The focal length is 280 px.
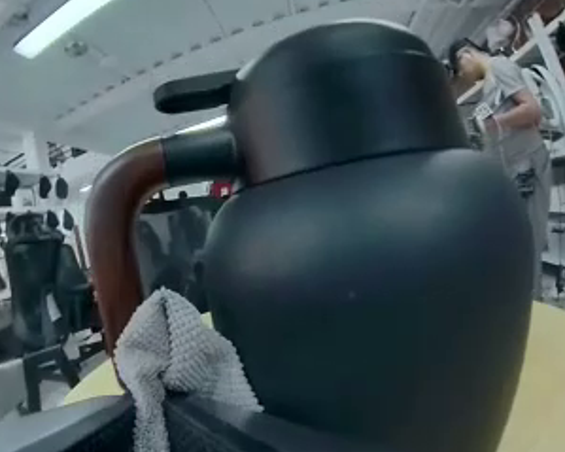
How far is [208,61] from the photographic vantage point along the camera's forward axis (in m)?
3.131

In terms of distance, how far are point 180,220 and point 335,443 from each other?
1.037 m

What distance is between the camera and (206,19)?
8.534 ft

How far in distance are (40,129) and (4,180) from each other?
1.549 meters

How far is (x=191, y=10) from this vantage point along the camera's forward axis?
7.796 feet

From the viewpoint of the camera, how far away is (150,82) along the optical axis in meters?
3.145

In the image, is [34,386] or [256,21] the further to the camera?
[256,21]

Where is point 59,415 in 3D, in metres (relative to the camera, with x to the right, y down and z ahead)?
(-0.064, 0.061, 0.059)

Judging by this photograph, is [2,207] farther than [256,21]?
No

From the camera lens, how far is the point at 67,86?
8.485 feet

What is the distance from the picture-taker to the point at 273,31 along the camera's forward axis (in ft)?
9.994

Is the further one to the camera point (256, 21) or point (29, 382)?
point (256, 21)

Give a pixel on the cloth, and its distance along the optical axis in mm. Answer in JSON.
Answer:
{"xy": [163, 347], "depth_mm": 89}

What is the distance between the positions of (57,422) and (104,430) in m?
0.015

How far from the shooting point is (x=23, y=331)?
3.374 ft

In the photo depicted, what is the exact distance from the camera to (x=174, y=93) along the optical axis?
11.0 centimetres

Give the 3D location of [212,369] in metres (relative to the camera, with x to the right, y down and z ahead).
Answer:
(-0.022, 0.052, 0.094)

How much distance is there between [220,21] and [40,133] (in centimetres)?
279.8
